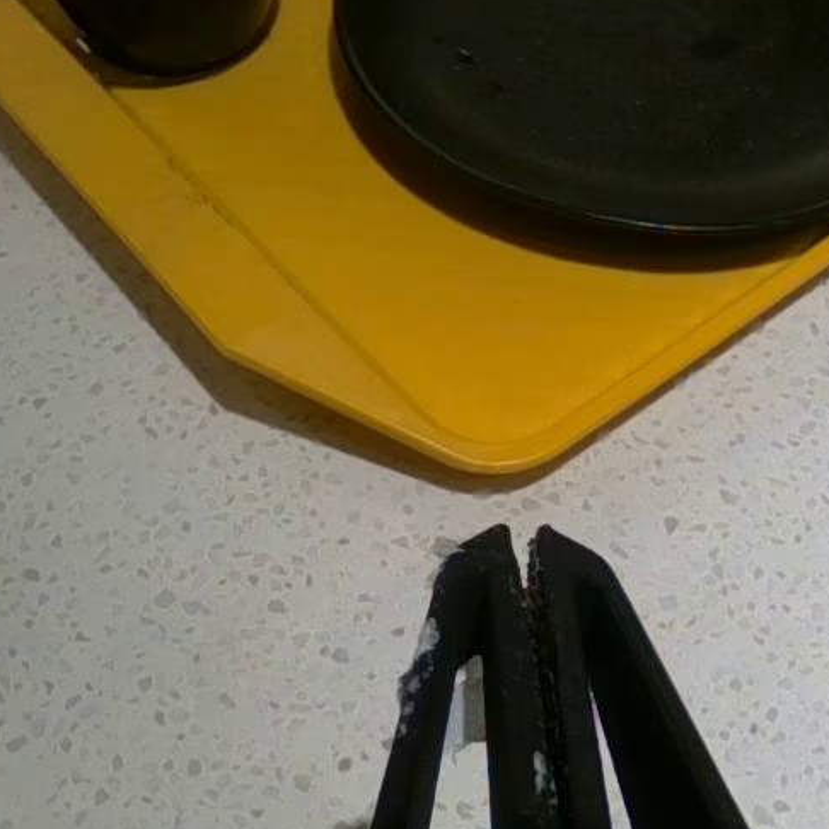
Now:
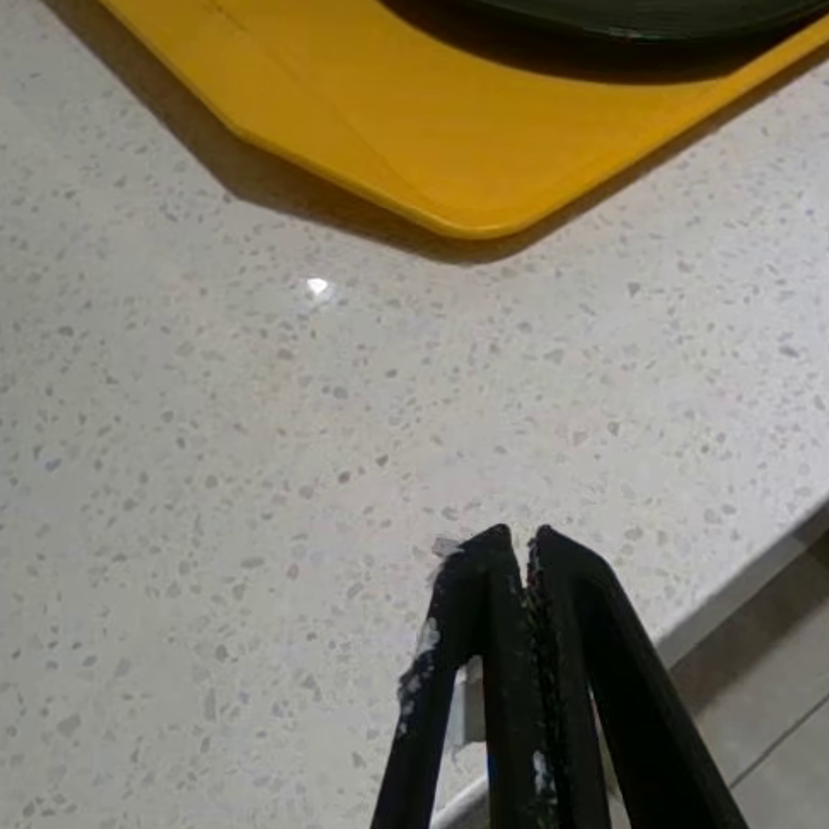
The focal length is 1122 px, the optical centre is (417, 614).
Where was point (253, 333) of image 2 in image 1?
[242, 579]
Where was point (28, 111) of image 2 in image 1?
out of view
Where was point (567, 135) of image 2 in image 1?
[595, 340]
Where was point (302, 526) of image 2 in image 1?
[297, 826]
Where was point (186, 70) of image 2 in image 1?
[168, 277]
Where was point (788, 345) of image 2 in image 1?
out of view
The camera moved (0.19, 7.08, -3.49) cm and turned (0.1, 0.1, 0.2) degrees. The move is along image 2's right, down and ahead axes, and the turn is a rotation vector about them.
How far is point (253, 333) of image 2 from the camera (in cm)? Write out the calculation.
Match in image 1: (242, 579)
Lens distortion: small
Corrected for the turn = (242, 579) rotated by (-0.1, -0.1, -0.2) degrees = (240, 582)
Parallax in y = 582 − 333 = 249 px
Pixels from centre = 582 − 614 = -32 px
Depth = (focal length × move down − pixels from centre × move ahead) ÷ parallax = (1122 × 7.08 − (-32) × (-3.49)) ÷ 249 = (7943.76 − 111.68) ÷ 249 = 7832.08 ÷ 249 = 31.5 cm
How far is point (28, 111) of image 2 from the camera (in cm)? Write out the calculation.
Match in image 1: out of view, so can't triangulate
Depth by eye ≈ 35.5 cm
